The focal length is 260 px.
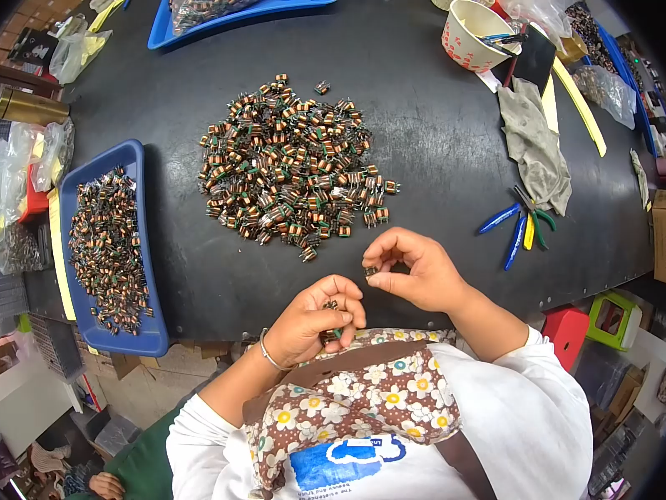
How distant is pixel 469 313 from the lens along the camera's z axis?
251 millimetres

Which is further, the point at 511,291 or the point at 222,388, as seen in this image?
the point at 511,291

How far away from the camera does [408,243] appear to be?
24.7 cm

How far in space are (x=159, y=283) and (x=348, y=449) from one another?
342mm

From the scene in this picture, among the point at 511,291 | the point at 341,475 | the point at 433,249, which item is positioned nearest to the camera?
the point at 341,475

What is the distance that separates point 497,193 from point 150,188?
0.517m

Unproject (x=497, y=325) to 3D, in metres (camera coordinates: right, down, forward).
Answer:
(0.203, 0.087, 0.254)

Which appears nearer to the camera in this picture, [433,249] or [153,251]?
[433,249]

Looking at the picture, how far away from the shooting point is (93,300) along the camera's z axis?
1.002ft

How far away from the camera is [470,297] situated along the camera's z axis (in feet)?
0.818

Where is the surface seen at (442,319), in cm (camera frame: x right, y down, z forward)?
(16.2, 9.9, 33.9)

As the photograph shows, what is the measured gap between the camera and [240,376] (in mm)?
262

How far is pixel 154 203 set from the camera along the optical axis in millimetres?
309

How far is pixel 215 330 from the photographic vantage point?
33.2 cm

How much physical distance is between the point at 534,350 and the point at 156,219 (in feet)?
1.818

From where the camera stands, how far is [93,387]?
1.008 metres

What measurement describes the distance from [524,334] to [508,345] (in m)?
0.031

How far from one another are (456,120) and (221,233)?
367 millimetres

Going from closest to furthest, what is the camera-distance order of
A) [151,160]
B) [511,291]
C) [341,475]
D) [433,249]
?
[341,475], [433,249], [151,160], [511,291]

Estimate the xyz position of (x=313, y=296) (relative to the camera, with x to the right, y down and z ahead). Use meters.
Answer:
(-0.021, 0.053, 0.284)

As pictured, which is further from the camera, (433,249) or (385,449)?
(433,249)

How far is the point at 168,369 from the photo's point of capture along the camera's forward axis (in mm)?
1073

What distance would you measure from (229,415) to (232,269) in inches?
7.51
